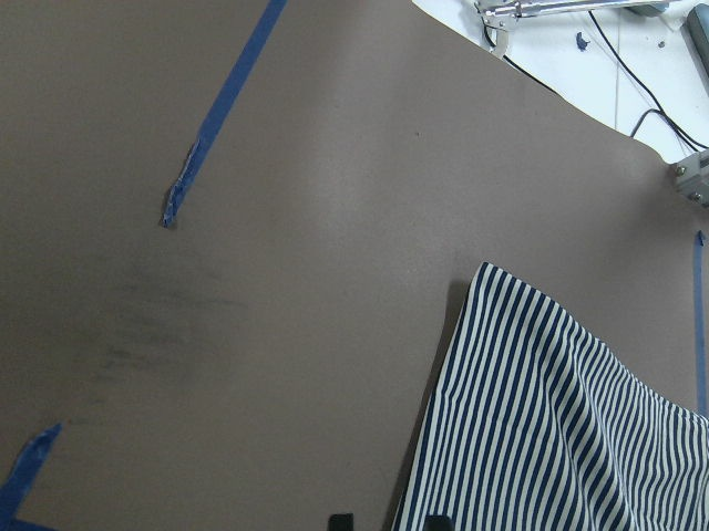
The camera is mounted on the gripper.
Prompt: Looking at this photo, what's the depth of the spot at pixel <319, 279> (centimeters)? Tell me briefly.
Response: From where the picture was taken, the spot at pixel <319, 279> is about 29 centimeters away.

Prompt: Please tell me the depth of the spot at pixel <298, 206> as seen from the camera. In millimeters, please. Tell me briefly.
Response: From the viewpoint of this photo, the spot at pixel <298, 206> is 301 millimeters away.

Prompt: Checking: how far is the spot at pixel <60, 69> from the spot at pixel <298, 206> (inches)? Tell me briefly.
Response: Straight-line distance, the spot at pixel <60, 69> to the spot at pixel <298, 206>: 6 inches.

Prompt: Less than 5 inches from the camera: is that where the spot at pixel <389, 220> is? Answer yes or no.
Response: No.

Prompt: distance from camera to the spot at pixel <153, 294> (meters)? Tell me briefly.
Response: Along the camera's viewing axis, the spot at pixel <153, 294> is 0.25 meters out.

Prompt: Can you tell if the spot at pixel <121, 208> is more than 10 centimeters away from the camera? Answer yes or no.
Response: Yes.

